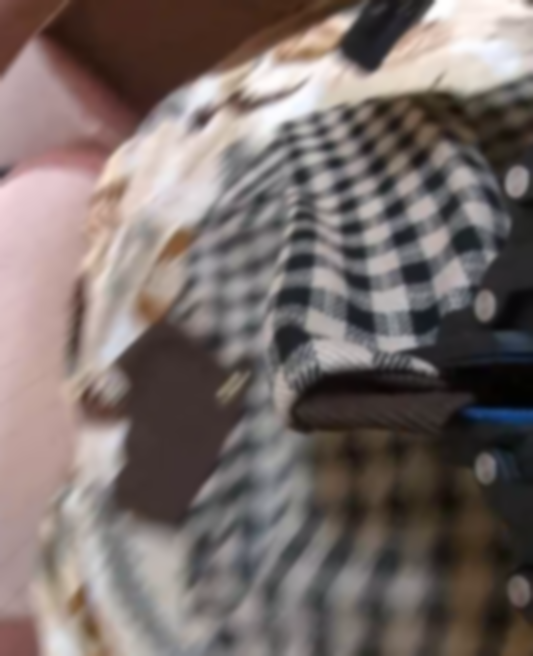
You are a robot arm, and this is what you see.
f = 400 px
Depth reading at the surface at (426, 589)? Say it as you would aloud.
thirteen centimetres
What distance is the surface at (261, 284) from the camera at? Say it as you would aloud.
thirty centimetres
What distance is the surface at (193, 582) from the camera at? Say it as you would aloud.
twenty-one centimetres
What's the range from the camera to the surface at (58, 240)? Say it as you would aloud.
fifty-one centimetres
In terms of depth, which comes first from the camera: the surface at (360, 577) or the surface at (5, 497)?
the surface at (360, 577)
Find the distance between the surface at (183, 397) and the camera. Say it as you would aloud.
twenty-nine centimetres
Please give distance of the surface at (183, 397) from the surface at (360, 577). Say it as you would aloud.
eighteen centimetres
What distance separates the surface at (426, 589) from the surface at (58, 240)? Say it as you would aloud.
fifty-eight centimetres
